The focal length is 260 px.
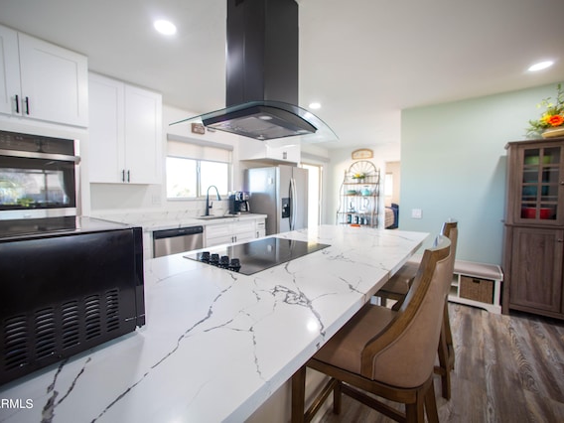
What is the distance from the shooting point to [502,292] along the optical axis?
2712 millimetres

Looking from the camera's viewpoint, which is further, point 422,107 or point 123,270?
point 422,107

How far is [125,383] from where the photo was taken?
1.67 ft

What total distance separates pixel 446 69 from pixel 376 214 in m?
3.81

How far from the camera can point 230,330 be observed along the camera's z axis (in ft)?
2.35

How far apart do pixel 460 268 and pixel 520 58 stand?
6.83ft

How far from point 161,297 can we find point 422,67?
2.77 m

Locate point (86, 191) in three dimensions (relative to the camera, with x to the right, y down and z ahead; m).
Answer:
(-1.58, -0.16, 2.08)

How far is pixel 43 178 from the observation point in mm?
1711

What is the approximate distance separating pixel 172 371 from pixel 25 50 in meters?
2.63

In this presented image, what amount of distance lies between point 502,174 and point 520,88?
922 millimetres

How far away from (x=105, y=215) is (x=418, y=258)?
3594 millimetres

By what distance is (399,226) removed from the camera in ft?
11.9

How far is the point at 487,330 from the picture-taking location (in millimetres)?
2422

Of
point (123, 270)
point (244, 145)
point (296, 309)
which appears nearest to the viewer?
point (123, 270)

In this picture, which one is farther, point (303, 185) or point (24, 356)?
point (303, 185)

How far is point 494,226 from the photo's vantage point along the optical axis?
10.0 feet

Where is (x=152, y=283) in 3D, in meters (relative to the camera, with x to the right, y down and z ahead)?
(-0.55, 0.31, 1.09)

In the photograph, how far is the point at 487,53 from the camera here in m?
2.13

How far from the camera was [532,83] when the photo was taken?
270 cm

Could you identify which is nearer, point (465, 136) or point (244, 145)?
point (465, 136)

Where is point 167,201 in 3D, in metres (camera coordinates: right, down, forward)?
(-1.53, -0.14, 3.42)

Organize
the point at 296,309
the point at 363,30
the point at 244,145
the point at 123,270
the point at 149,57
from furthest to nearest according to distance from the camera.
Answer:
1. the point at 244,145
2. the point at 149,57
3. the point at 363,30
4. the point at 296,309
5. the point at 123,270
